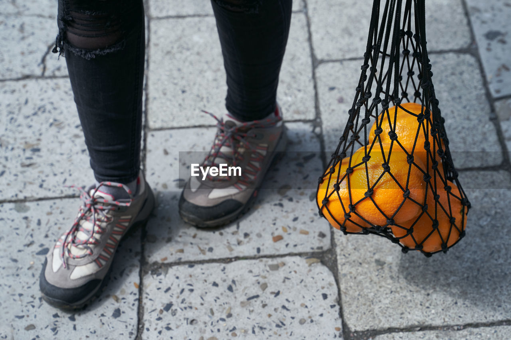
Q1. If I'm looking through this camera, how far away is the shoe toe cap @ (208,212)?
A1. 102.6cm

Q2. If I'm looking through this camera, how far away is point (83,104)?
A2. 87.9cm

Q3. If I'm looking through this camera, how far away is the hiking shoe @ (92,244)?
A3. 97.4cm

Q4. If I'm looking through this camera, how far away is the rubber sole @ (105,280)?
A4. 99.1cm

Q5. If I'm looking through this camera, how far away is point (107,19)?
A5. 81.6cm

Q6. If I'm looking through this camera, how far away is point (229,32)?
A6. 90.1cm

